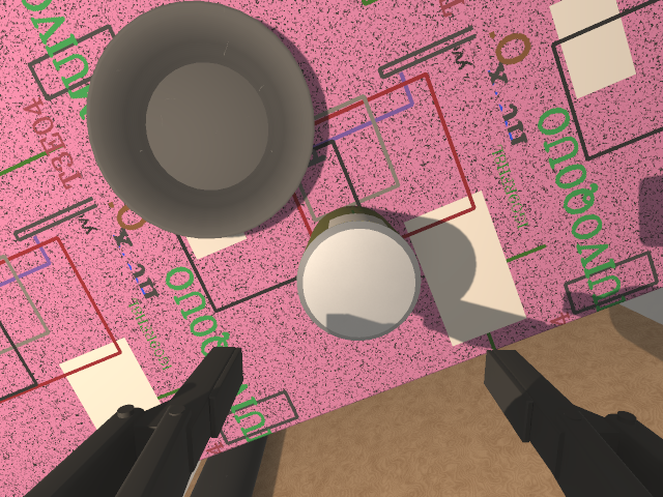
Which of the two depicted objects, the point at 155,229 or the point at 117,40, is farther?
the point at 155,229

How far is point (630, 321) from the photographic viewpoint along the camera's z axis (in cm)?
71.9

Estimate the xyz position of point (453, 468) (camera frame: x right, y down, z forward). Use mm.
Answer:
(169, 306, 573)

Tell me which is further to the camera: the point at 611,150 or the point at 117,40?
the point at 611,150

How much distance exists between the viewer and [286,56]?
303 millimetres

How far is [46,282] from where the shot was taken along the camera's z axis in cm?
35.9

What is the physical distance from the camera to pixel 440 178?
33.7 centimetres

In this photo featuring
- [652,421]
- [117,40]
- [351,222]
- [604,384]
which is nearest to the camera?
[351,222]

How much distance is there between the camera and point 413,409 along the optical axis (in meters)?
0.733

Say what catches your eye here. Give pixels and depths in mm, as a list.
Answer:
- can (357, 275): 240 mm
- plate (200, 119): 327 mm

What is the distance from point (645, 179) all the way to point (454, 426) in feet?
1.532

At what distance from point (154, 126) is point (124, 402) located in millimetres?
250

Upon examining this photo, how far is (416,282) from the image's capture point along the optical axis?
9.50 inches

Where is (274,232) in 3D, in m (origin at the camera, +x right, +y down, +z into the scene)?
(-0.049, -0.014, 0.348)

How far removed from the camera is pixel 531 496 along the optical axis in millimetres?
486

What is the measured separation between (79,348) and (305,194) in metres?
0.248

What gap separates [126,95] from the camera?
1.045 ft

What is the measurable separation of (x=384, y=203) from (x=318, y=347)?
0.140 meters
